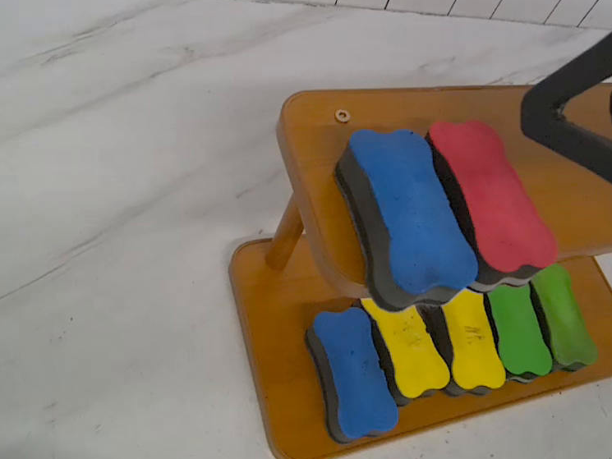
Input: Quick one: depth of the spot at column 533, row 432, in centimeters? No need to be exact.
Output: 37 centimeters
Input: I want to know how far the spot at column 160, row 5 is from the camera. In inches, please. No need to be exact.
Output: 18 inches
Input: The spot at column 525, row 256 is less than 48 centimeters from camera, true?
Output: yep
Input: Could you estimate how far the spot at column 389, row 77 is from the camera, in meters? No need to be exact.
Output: 0.50 meters
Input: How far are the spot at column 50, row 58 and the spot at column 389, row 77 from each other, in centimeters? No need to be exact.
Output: 28 centimeters
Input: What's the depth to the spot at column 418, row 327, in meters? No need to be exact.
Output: 0.35 meters
